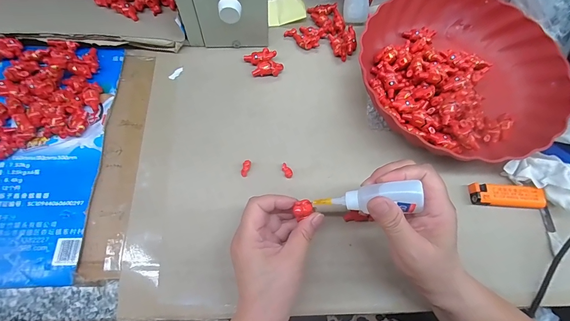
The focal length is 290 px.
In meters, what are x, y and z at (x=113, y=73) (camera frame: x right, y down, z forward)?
(-0.221, -0.112, 0.378)

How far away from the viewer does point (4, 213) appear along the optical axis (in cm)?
30.6

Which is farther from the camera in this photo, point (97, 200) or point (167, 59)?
point (167, 59)

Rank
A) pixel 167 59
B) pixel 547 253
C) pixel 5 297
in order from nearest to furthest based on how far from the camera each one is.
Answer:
1. pixel 5 297
2. pixel 547 253
3. pixel 167 59

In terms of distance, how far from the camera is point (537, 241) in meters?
0.324

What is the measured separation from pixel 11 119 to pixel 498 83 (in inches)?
23.94

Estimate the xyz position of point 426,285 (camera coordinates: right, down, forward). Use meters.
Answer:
(0.115, 0.102, 0.240)

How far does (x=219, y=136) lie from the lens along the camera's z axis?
35.9 centimetres

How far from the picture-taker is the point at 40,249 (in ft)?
0.962

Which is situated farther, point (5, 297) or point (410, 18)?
point (410, 18)

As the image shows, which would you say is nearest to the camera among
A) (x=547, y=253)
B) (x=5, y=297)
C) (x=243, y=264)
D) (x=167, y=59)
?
(x=243, y=264)

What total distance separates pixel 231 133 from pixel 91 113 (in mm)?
165

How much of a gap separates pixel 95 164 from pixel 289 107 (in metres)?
0.234

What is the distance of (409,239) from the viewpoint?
0.231 meters

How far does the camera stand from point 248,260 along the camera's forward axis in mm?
246

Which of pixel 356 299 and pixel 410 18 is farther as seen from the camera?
pixel 410 18

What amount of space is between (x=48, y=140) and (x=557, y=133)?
1.870 ft

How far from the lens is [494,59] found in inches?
16.22

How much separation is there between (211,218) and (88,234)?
12.4cm

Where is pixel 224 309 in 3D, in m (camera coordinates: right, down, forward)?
(-0.059, 0.146, 0.287)

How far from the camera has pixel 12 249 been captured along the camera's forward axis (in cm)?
29.2

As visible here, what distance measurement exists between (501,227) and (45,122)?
527 millimetres

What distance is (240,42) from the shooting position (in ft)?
1.313
